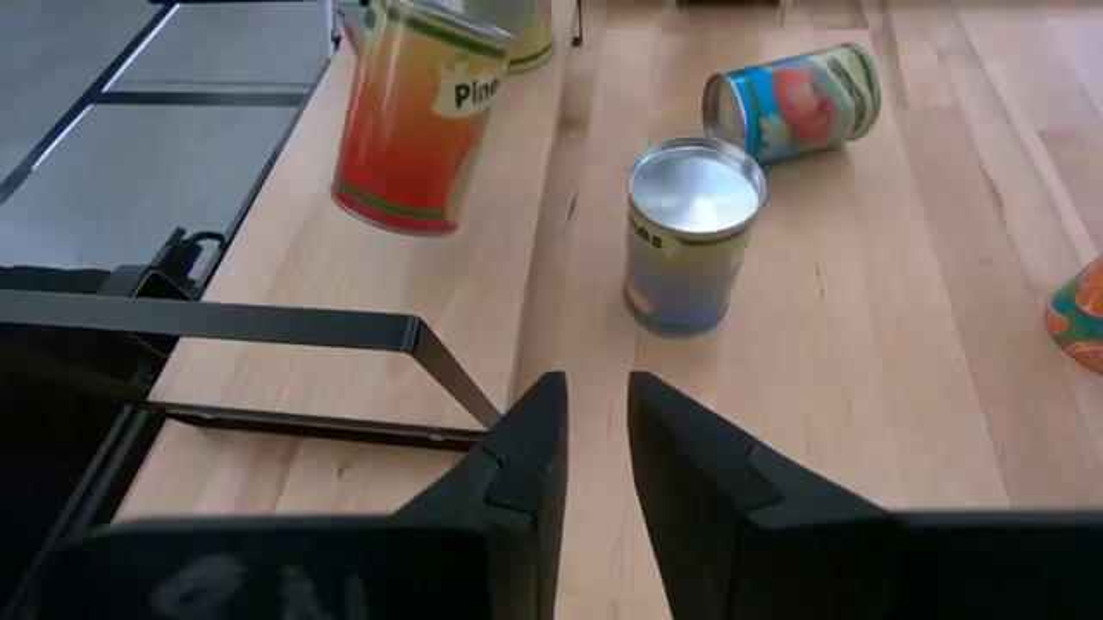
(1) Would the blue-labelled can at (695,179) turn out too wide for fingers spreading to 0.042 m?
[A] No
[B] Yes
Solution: B
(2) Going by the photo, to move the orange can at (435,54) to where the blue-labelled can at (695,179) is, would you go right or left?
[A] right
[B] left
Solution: A
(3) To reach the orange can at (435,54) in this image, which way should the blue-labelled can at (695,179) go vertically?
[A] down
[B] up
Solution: B
